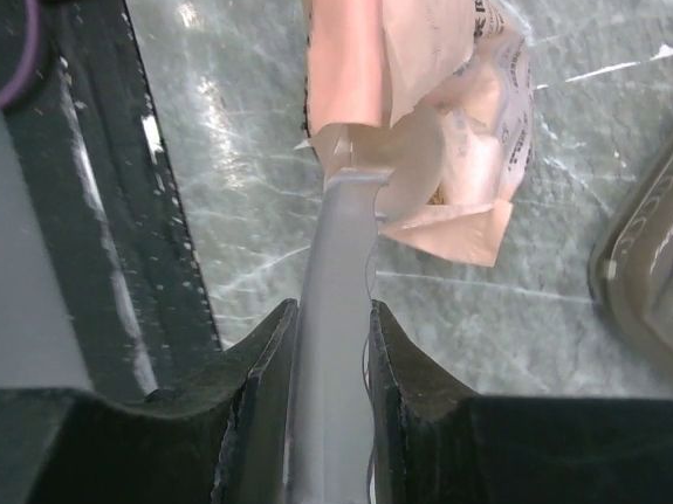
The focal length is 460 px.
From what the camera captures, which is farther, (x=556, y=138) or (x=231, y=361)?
(x=556, y=138)

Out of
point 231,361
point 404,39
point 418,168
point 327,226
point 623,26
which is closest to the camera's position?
point 231,361

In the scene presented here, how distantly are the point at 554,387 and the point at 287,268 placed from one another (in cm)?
25.4

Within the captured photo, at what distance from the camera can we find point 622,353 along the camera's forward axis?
389mm

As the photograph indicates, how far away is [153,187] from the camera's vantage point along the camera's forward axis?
0.383m

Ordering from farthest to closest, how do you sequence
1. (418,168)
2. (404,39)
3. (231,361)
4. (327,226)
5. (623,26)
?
(623,26)
(418,168)
(327,226)
(404,39)
(231,361)

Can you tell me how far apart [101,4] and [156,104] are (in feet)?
0.288

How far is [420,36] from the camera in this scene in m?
0.146

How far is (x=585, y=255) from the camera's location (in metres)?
0.383

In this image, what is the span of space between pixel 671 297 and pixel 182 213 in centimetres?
37.4

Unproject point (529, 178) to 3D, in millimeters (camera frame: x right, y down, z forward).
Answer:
(160, -61, 377)

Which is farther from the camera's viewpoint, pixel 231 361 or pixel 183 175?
pixel 183 175

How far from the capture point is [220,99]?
377mm

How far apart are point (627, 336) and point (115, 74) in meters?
0.444

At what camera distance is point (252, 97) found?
0.376 metres

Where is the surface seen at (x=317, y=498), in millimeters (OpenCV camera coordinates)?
(-5, 64, 118)

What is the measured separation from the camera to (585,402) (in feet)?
0.109

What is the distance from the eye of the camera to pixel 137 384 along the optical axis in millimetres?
395

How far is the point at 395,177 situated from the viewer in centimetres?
18.2

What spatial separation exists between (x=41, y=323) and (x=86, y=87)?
0.200 metres

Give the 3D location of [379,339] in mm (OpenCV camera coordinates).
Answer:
(10, 21, 109)

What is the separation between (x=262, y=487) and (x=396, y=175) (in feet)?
0.416

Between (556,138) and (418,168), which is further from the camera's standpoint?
(556,138)
